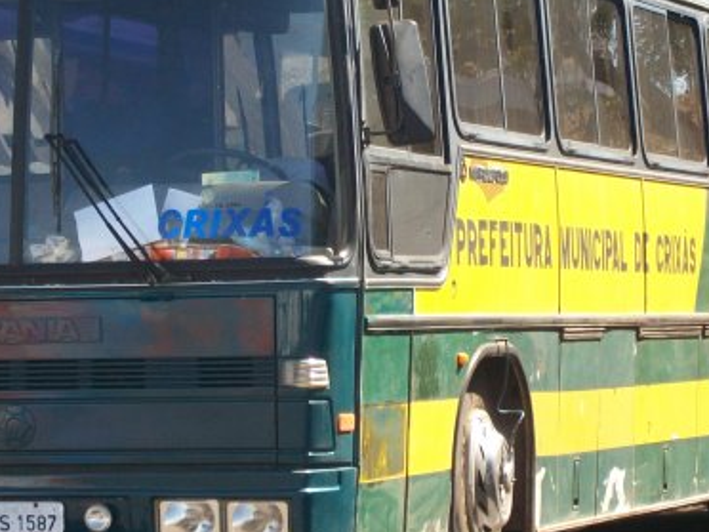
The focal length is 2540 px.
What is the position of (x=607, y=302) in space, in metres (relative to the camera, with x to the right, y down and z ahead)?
(1.37, 0.20, 13.79)

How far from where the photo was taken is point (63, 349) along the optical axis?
34.3ft

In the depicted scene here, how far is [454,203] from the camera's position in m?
11.7

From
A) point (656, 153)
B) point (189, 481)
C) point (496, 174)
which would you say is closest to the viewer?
point (189, 481)

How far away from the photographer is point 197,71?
10.5 metres

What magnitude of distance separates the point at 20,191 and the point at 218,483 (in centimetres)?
147

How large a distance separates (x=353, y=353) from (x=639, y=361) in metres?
4.15

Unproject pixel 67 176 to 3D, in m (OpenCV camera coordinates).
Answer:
(-1.18, -0.37, 10.45)

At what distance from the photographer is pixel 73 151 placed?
10.5m

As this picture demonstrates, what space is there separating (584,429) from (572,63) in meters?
1.94

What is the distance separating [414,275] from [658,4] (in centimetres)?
455

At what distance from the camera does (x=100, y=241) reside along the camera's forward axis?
10.4m

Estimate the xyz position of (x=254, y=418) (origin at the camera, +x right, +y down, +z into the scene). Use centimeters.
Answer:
(-40, 62, 1026)

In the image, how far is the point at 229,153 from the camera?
10334 millimetres

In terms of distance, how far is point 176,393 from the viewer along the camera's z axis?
10311mm

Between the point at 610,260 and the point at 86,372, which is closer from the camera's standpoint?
the point at 86,372

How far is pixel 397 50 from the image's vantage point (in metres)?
10.6

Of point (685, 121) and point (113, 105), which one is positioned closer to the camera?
point (113, 105)

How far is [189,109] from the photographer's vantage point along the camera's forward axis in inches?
411

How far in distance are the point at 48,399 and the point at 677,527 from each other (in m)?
8.24

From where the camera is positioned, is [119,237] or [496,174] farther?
[496,174]

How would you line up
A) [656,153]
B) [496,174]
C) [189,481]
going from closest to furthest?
[189,481] → [496,174] → [656,153]

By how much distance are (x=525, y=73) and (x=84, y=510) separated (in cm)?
370
